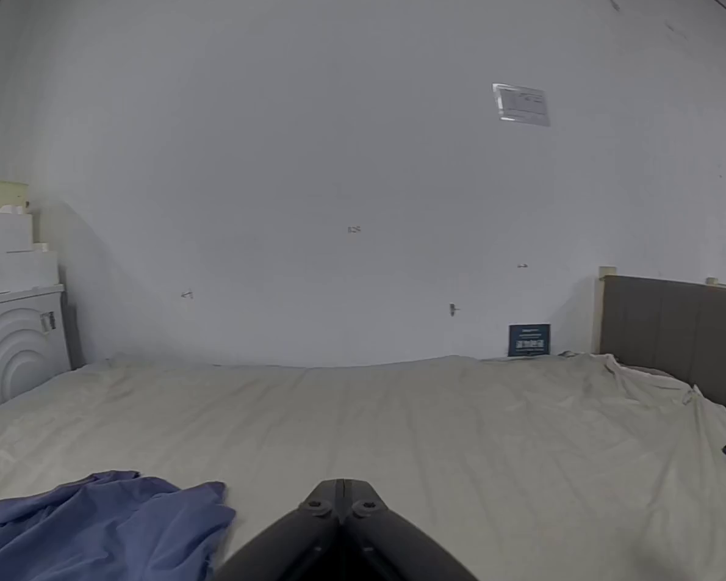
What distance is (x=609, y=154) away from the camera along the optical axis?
114.7 centimetres

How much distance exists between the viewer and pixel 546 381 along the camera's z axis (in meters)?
0.863

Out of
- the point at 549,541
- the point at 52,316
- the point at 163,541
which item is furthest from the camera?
the point at 52,316

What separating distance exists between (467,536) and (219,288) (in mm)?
1122

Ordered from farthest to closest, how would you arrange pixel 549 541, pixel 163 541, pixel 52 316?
1. pixel 52 316
2. pixel 549 541
3. pixel 163 541

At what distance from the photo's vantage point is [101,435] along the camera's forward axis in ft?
1.790

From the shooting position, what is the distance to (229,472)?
0.479 meters

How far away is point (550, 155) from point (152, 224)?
5.096 ft

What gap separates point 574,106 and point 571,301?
0.801 m

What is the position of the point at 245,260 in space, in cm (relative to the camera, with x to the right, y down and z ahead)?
(-41.7, -11.4, 118.9)

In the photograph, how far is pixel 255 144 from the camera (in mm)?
1160

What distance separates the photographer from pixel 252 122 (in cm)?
115.3

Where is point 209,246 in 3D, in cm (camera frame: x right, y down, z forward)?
(-55.9, -17.3, 118.7)

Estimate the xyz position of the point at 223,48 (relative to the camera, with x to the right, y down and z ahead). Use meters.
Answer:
(-0.540, -1.008, 1.126)

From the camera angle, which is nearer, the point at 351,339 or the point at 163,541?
the point at 163,541

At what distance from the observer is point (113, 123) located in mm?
1148

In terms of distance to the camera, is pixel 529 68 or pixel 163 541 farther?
pixel 529 68

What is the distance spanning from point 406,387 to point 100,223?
4.528ft

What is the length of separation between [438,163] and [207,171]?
83.4 cm

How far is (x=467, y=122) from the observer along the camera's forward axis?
1152 mm

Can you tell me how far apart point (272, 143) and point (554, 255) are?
1106 mm

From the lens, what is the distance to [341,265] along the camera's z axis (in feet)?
3.902
